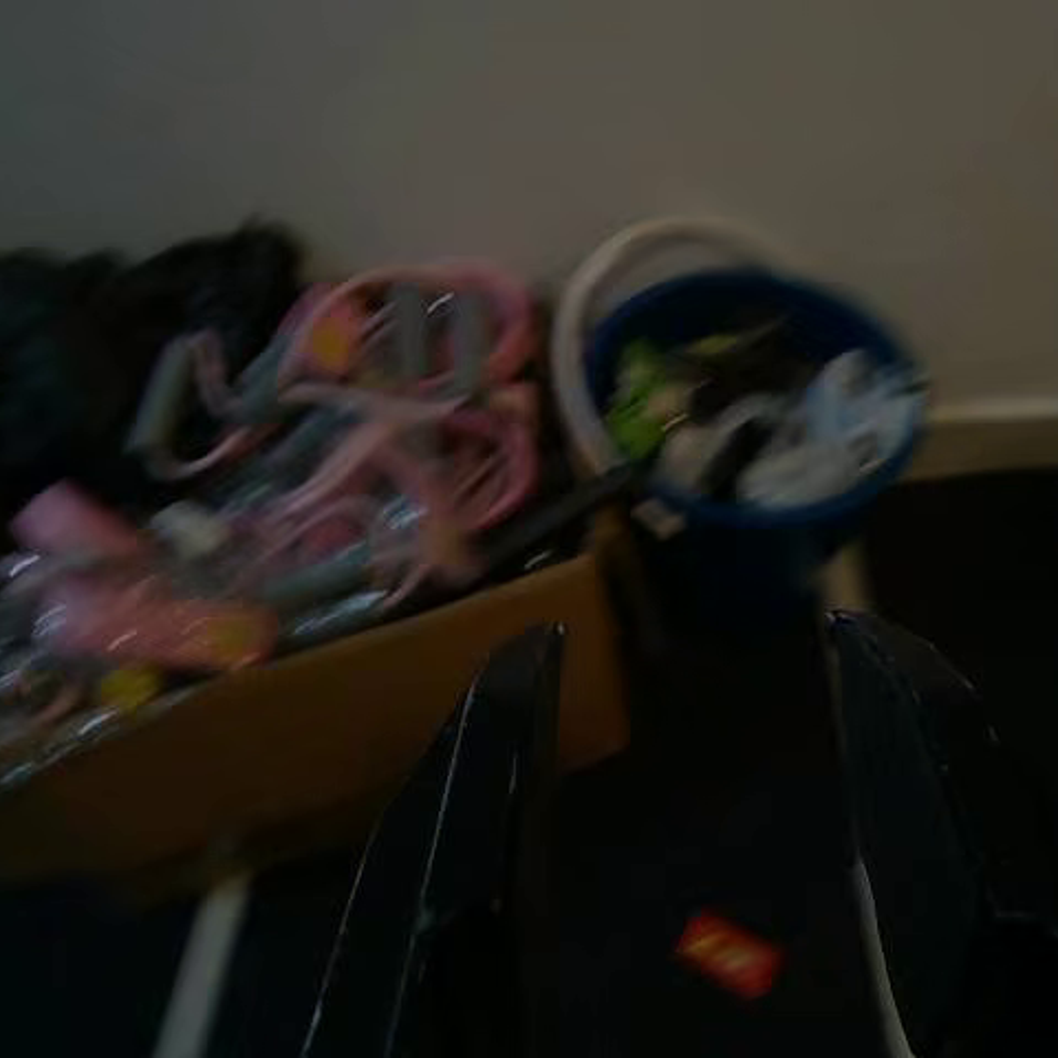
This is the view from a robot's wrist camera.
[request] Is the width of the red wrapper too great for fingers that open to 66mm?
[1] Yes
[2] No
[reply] [2]
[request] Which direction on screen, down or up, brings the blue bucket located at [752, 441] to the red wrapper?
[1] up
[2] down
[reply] [2]
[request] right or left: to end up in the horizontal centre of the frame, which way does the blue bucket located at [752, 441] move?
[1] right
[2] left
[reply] [2]
